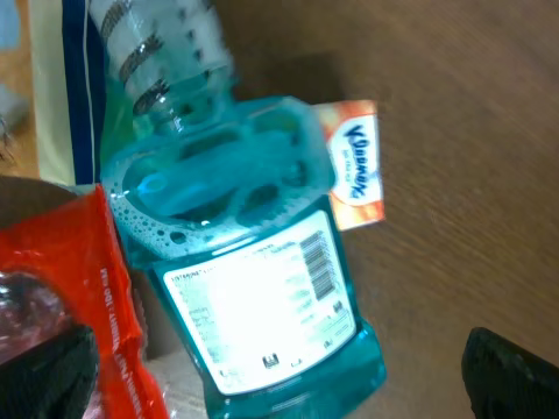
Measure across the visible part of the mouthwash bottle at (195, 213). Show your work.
Real size ≈ 7.2 cm
Edges: (120, 233), (333, 177)
Size in pixels = √((333 - 120)² + (233 - 177)²) = 220 px
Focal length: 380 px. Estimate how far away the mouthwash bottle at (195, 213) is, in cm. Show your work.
Distance = focal length · real size / size in pixels = 380 · 7.2 / 220 = 12.4 cm
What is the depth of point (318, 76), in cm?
17.7
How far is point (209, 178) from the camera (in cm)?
11.4
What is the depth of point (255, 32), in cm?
16.8
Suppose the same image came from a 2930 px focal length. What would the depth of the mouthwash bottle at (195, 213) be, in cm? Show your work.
Distance = focal length · real size / size in pixels = 2930 · 7.2 / 220 = 95.9 cm
